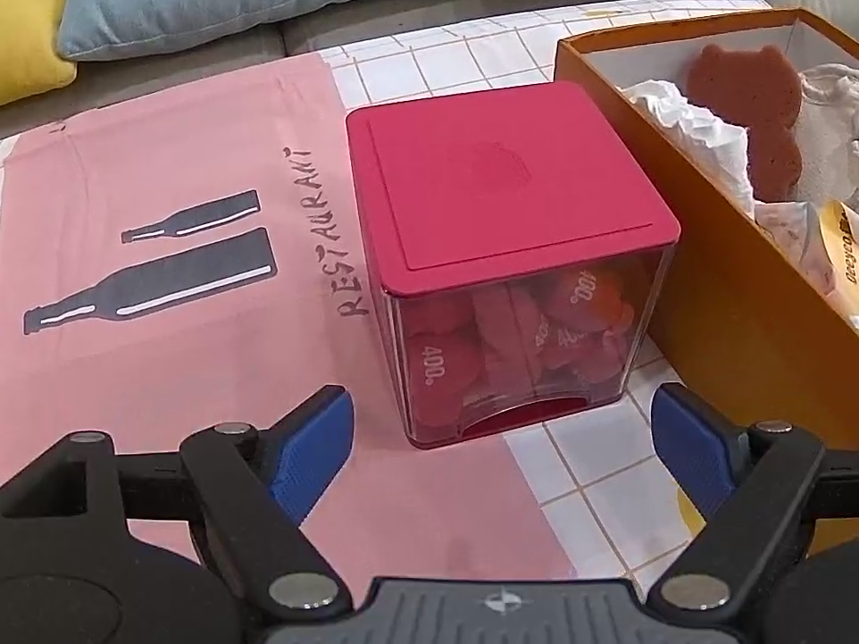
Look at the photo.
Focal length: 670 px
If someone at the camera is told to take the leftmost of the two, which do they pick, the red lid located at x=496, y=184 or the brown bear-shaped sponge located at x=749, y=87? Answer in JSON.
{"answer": "the red lid"}
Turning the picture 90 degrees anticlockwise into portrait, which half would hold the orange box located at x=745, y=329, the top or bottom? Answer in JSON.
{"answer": "top"}
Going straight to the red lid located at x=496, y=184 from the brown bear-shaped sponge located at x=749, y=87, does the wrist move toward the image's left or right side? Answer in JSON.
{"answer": "left"}
